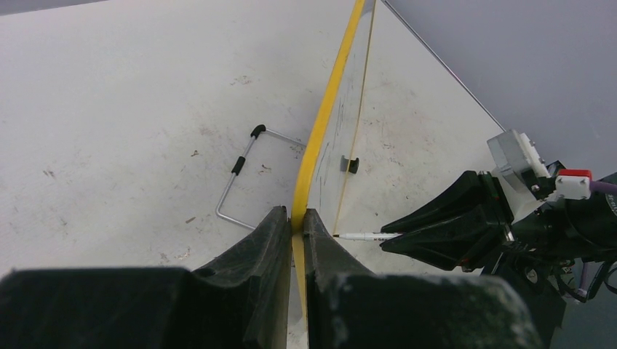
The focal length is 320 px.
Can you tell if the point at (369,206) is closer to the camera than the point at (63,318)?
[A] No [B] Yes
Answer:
A
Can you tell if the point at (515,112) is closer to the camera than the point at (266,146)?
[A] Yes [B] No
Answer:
B
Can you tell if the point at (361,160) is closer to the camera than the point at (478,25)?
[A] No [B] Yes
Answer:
B
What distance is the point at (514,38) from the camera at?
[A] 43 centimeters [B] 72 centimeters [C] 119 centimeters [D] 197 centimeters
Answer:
B
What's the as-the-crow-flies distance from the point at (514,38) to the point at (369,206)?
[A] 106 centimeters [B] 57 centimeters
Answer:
B
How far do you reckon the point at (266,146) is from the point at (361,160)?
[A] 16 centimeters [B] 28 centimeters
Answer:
A
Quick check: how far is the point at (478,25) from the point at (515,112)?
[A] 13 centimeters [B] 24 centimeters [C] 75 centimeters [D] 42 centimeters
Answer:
B
